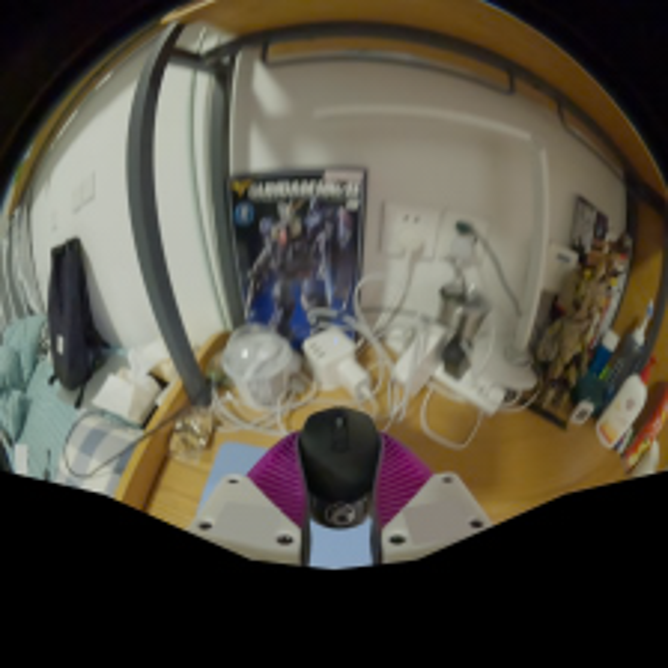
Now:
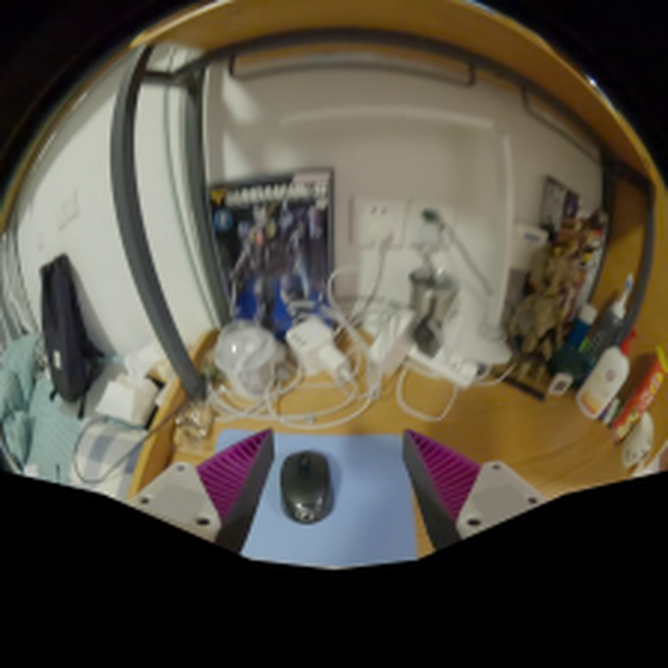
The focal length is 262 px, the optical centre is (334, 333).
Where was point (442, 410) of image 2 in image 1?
[466, 436]
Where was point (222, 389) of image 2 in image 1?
[228, 396]
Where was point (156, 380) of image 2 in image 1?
[159, 378]
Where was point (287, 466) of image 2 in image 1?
hidden
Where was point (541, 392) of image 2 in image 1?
[563, 420]
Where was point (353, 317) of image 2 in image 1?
[376, 330]
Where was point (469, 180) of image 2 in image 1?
[505, 193]
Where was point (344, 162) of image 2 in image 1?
[378, 163]
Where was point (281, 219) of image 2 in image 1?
[308, 218]
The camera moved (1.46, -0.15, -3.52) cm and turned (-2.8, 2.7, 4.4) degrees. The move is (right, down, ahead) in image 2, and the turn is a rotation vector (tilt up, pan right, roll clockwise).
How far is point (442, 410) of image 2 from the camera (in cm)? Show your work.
Same point in image 1: (466, 436)
Lens distortion: too large to triangulate
Depth by eye: about 36.5 cm
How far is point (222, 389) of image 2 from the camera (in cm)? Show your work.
Same point in image 1: (228, 396)
Lens distortion: too large to triangulate
Depth by eye: about 40.2 cm
